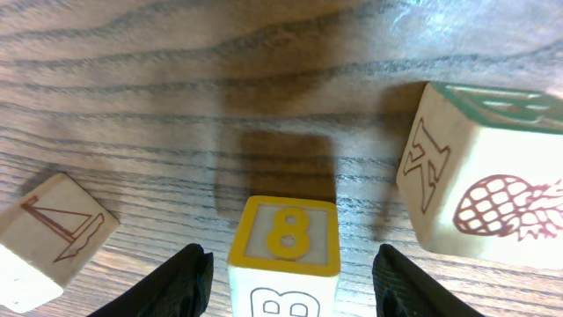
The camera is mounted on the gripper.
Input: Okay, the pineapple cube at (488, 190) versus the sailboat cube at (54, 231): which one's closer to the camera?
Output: pineapple cube
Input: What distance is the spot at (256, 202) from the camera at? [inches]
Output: 3.6
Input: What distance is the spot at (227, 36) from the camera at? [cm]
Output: 7.3
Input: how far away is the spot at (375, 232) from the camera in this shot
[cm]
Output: 10.0
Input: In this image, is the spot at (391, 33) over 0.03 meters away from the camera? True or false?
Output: True.
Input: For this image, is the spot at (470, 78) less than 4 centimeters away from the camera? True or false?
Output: False.
